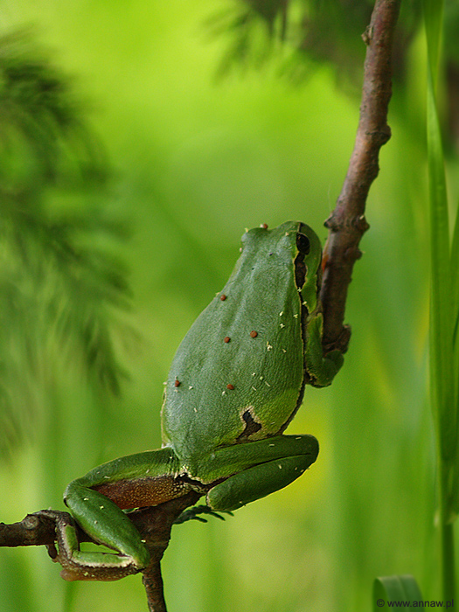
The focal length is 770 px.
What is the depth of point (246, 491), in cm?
11.4
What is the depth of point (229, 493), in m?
0.113
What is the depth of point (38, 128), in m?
0.150
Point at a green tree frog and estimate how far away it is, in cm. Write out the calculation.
Pixel: (220, 405)
Endpoints: (97, 578), (320, 245)
Apparent size = sqrt((320 - 97)^2 + (578 - 245)^2) = 401 px
True size ≈ 6.2 cm
Distance = focal length * true size / apparent size = 770 * 6.2 / 401 = 11.9 cm
